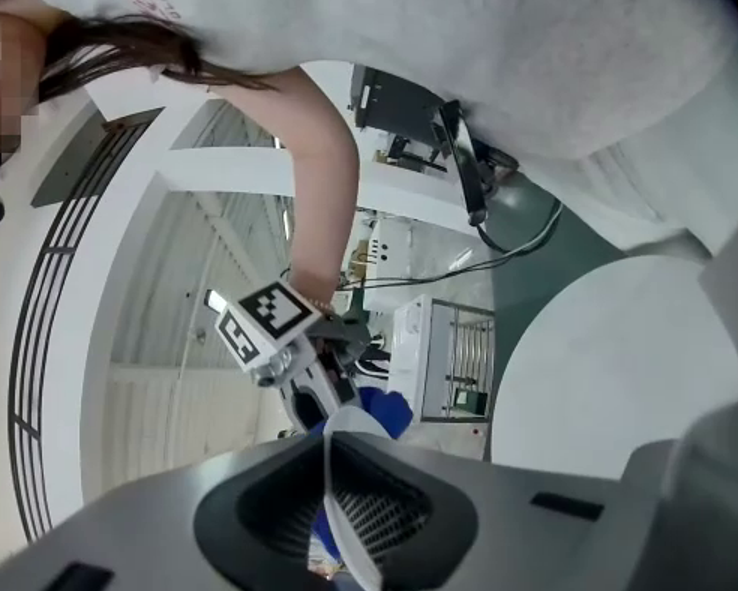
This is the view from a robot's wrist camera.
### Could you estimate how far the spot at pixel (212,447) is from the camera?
About 280 cm.

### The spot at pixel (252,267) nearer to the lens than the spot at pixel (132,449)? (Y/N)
N.

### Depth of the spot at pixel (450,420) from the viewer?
About 113 cm.

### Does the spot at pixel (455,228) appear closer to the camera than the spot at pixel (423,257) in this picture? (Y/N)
Y.

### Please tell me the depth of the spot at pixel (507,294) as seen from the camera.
About 132 cm.

